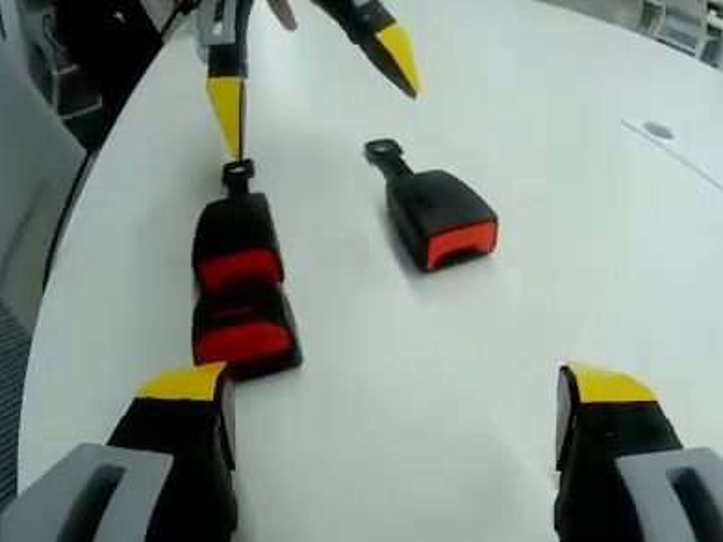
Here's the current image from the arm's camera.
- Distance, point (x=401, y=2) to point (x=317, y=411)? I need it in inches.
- That's roughly 43.4 in.
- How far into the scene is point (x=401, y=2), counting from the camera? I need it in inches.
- 35.8 in, roughly.
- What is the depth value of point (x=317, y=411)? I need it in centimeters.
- Maybe 17.4 cm.
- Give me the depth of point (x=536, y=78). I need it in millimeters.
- 445 mm or so.
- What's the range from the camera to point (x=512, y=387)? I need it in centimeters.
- Depth: 17.4 cm.
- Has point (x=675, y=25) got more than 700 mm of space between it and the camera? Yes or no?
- Yes
